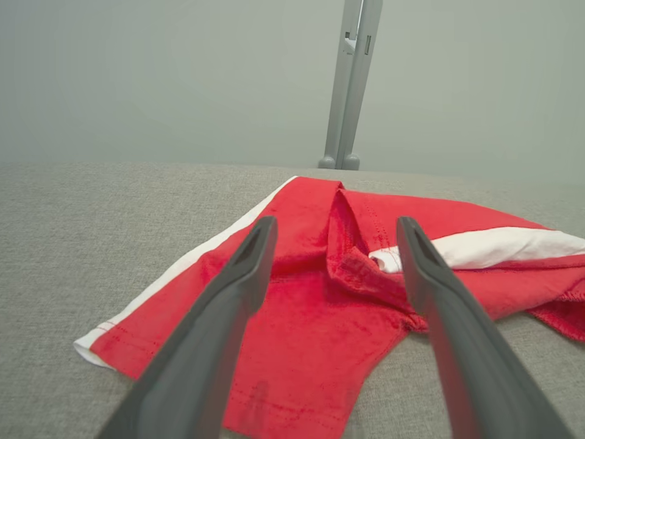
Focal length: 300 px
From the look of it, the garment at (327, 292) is 20.0 cm from the camera.
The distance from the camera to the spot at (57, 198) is 29.0 cm.
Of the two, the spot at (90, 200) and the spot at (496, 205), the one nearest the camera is the spot at (90, 200).
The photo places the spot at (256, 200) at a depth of 30.5 cm.
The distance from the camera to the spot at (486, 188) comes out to 37.9 cm.
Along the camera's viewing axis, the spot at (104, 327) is 17.9 cm out.
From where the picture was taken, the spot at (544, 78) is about 60.1 cm away.
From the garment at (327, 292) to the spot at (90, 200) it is 23.6 cm.
